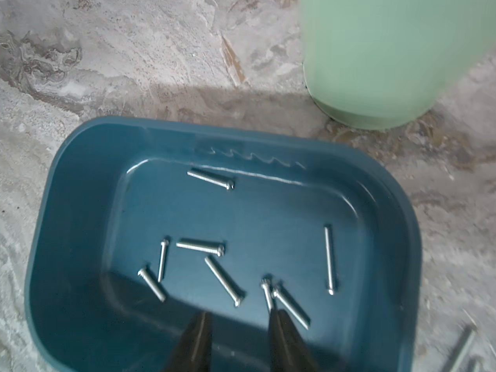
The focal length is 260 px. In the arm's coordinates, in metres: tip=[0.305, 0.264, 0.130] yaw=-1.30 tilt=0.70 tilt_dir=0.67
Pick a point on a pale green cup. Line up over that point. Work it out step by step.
Pale green cup: at (389, 36)
Where the gripper would land: (289, 271)
Error right in the image ≈ 0.056 m
Error up in the image ≈ 0.102 m
Image right, in the arm's axes = (cos(yaw), sin(yaw)) = (cos(-1.30), sin(-1.30)) = (0.267, -0.964)
Image up, in the arm's axes = (-sin(yaw), cos(yaw)) = (0.964, 0.267)
Move = error right * image right + error up * image up = 0.056 * (0.267, -0.964) + 0.102 * (0.964, 0.267) = (0.113, -0.027) m
Target = tip + move = (0.305, 0.264) + (0.113, -0.027) = (0.418, 0.237) m
Length of the move = sqrt(0.113^2 + (-0.027)^2) = 0.116 m
Lined up before the move (within 0.02 m)? 0.116 >= 0.02, so no
